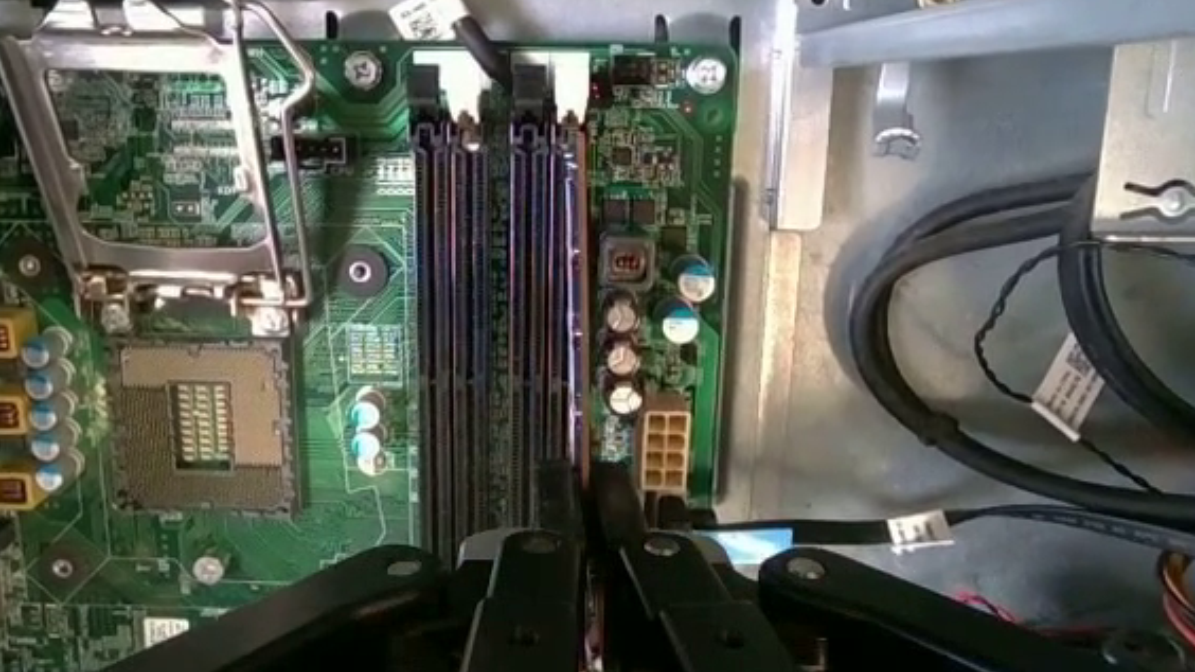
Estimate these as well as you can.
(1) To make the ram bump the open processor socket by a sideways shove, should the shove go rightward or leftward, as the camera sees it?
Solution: Leftward
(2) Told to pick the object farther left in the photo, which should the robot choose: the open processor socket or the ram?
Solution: The open processor socket
